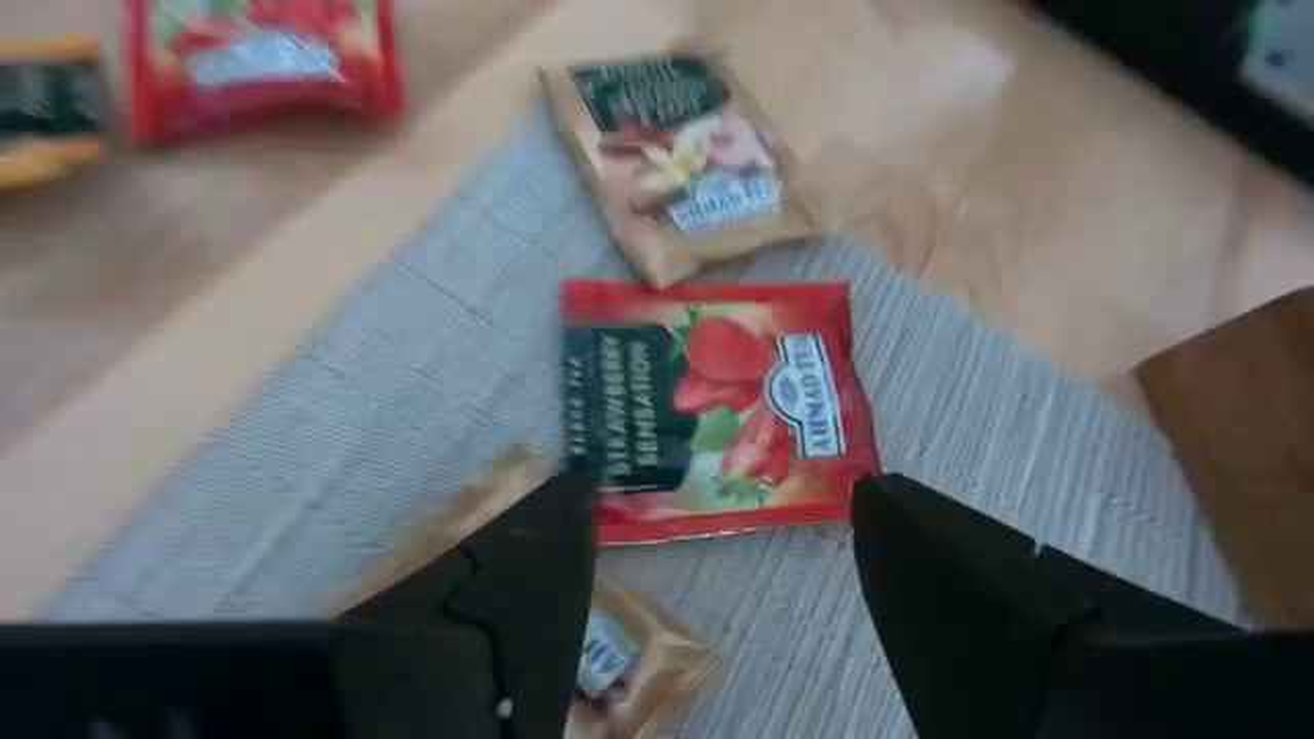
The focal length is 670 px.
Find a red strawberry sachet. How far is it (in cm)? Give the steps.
Pixel: (715, 407)
Edges: (565, 414), (864, 396)
Apparent size = √((864 - 565)² + (414 - 396)²) = 300 px
Actual size ≈ 7.4 cm
Depth = focal length × actual size / apparent size = 670 × 7.4 / 300 = 16.5 cm
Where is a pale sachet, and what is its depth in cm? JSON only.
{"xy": [672, 132], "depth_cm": 19.1}
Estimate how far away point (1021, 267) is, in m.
0.210
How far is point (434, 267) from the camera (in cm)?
16.2
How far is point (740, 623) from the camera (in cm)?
14.5
